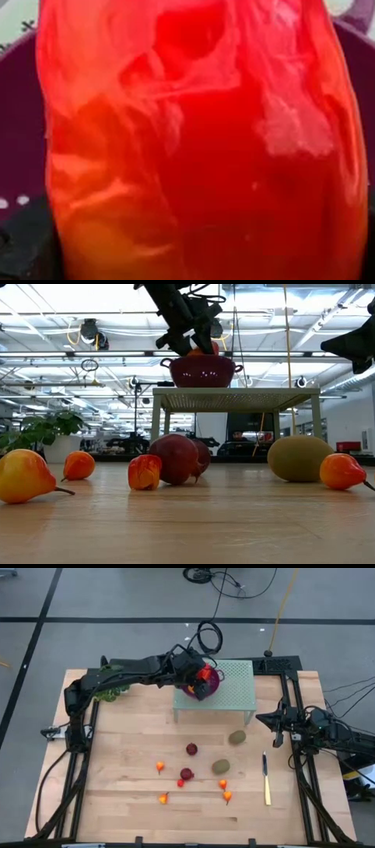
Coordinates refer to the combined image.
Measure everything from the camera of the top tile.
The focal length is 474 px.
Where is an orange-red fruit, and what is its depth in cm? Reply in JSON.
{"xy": [202, 128], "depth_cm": 6.5}
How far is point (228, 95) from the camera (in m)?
0.066
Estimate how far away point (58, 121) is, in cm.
7.4
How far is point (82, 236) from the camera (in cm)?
7.0
